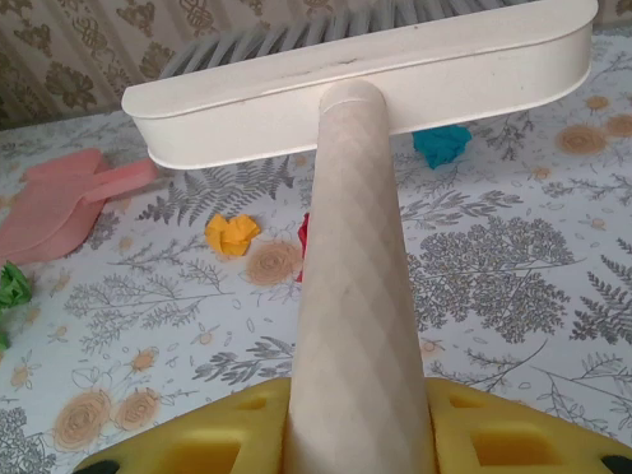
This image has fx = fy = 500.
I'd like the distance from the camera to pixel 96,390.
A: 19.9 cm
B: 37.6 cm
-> B
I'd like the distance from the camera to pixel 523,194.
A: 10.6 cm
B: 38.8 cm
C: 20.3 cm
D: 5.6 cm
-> B
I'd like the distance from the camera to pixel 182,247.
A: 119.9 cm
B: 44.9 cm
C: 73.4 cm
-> B
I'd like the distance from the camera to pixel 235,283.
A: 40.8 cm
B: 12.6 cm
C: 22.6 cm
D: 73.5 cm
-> A
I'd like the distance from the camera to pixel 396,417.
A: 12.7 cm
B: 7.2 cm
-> B
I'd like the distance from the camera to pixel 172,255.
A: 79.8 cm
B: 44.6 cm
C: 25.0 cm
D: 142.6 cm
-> B
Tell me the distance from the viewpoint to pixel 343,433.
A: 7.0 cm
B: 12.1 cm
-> A
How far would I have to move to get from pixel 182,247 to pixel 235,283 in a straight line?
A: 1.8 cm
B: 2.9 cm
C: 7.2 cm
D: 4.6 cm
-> C
